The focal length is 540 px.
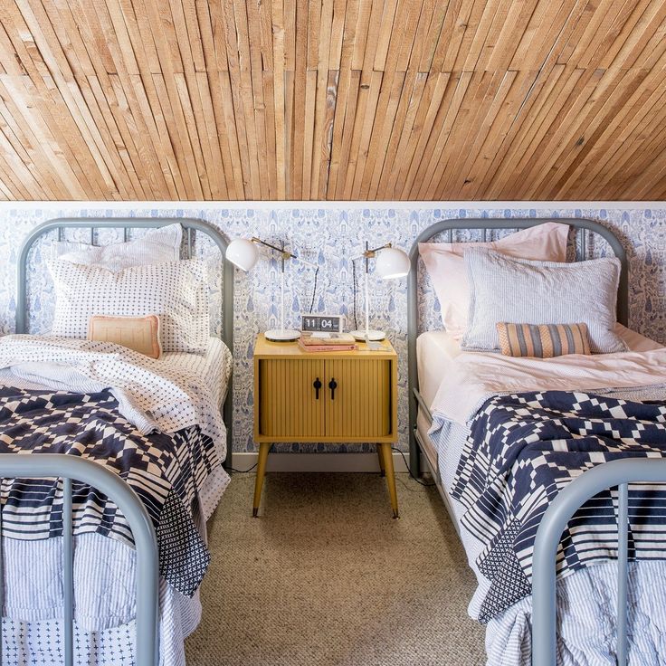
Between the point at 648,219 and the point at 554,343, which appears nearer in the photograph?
the point at 554,343

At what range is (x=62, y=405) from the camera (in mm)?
1551

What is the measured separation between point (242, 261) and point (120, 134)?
73 centimetres

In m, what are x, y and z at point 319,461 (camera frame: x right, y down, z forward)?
(-0.07, 0.65, 2.73)

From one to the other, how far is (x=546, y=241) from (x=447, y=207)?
0.50 m

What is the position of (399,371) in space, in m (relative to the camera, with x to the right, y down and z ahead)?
(0.34, 0.20, 2.75)

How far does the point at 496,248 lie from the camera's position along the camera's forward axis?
2.59m

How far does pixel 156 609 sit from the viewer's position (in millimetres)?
1021

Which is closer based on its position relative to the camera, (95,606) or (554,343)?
(95,606)

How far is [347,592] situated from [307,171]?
1765mm

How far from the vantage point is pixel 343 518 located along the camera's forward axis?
7.36 feet

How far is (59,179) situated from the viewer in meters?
2.54

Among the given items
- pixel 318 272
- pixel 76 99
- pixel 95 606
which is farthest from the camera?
pixel 318 272

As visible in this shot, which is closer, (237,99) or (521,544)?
(521,544)

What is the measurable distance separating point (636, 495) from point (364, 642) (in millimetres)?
910

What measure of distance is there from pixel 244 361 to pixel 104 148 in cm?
116

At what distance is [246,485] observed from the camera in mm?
2566

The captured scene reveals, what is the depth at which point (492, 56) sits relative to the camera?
187cm

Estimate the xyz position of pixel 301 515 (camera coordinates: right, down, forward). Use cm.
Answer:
(-13, 77, 227)

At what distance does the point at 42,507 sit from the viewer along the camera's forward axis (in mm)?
1059

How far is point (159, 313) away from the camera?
2279 mm

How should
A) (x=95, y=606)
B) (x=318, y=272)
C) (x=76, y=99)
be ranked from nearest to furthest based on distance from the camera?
1. (x=95, y=606)
2. (x=76, y=99)
3. (x=318, y=272)

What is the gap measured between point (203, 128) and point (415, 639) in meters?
2.02
